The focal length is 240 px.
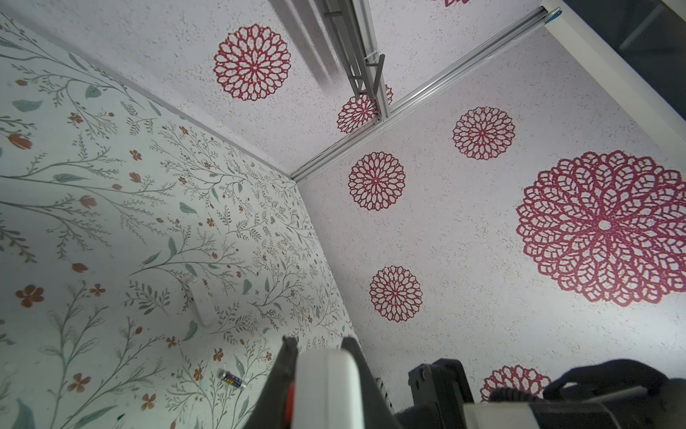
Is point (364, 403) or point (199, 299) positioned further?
point (199, 299)

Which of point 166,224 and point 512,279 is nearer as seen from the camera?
point 166,224

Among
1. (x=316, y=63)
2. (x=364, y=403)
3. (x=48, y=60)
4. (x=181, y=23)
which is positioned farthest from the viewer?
(x=316, y=63)

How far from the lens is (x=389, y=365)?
78.7cm

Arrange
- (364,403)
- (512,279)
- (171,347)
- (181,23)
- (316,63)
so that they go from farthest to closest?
(512,279)
(316,63)
(181,23)
(171,347)
(364,403)

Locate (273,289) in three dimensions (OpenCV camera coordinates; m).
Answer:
(-0.102, 0.151, 0.501)

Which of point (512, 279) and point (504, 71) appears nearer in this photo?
point (512, 279)

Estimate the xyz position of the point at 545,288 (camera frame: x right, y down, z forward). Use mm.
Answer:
(631, 201, 676)

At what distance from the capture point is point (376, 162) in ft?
2.94

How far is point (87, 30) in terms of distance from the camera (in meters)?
0.36

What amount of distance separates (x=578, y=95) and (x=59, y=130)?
3.845 ft

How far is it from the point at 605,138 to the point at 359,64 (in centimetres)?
75.1

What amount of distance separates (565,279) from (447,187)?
15.10 inches

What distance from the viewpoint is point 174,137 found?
1.472 ft

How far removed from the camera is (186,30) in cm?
42.4

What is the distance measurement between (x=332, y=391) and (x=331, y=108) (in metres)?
0.77

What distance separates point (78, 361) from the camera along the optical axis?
0.680 ft

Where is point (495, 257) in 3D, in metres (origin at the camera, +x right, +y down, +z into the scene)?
(0.526, 0.130, 0.728)

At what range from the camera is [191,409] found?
0.27 meters

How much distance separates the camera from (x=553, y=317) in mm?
662

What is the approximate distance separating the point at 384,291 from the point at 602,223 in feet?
2.04

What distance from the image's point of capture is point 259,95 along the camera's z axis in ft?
1.98

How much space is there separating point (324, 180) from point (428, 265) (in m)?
0.47
